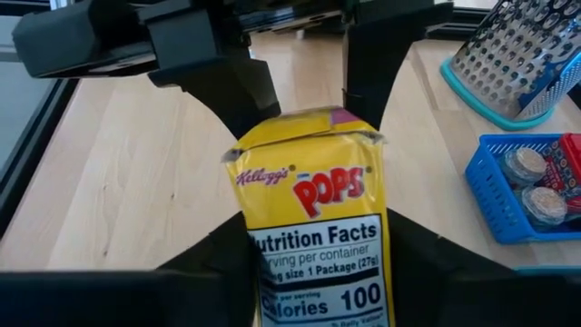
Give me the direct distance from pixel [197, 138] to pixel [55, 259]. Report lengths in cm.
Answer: The actual distance between pixel [197, 138] and pixel [55, 259] is close to 17.5cm.
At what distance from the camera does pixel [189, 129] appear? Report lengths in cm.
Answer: The camera sees pixel [189, 129] at a depth of 35.3cm.
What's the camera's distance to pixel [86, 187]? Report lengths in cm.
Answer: In camera coordinates, pixel [86, 187] has a depth of 30.1cm.
